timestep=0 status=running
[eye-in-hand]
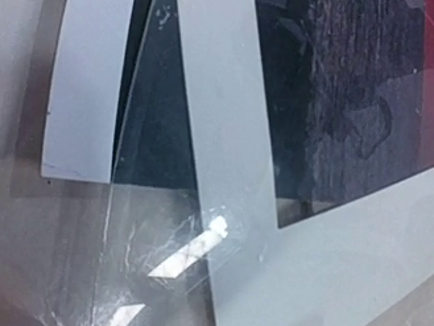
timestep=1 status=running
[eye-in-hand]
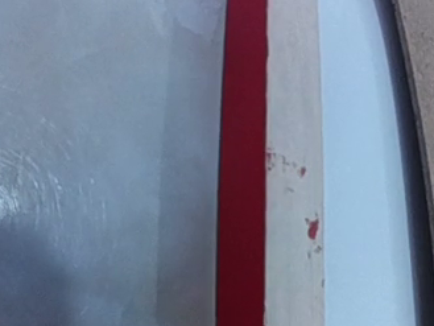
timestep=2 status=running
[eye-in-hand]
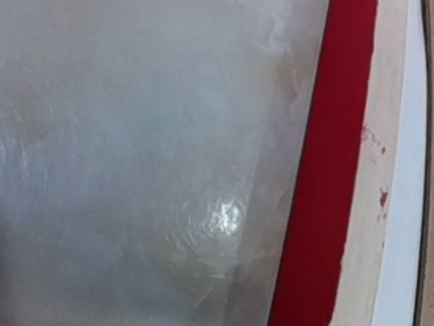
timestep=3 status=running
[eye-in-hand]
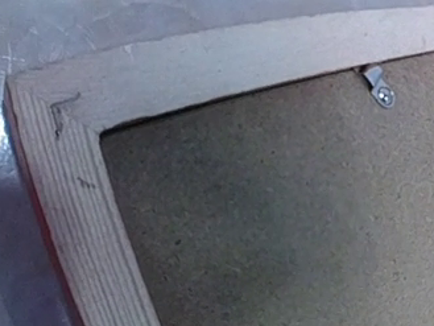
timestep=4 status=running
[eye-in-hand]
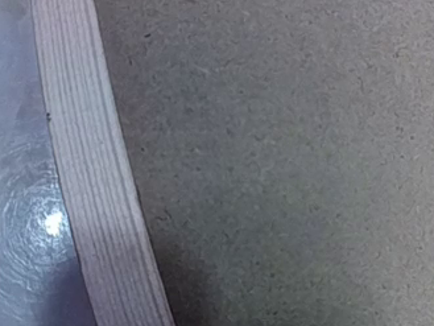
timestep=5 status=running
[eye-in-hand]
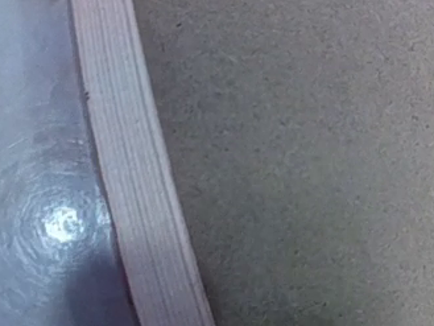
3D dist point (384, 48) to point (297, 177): 5.3 cm
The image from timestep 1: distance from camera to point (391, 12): 15.0 cm
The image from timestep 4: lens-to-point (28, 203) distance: 10.4 cm
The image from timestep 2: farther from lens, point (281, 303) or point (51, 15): point (281, 303)
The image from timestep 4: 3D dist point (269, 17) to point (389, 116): 4.4 cm
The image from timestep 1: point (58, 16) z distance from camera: 9.7 cm
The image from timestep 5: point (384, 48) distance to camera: 13.4 cm
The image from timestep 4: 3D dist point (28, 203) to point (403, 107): 10.5 cm
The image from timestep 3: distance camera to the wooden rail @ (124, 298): 9.6 cm
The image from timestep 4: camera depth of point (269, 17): 12.2 cm
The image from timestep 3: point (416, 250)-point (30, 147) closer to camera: point (30, 147)
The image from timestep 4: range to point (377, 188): 11.9 cm
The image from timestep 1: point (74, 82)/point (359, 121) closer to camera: point (74, 82)
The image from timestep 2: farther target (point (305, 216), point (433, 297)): point (433, 297)
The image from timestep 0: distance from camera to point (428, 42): 18.7 cm
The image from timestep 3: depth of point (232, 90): 11.4 cm
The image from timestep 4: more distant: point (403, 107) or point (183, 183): point (403, 107)
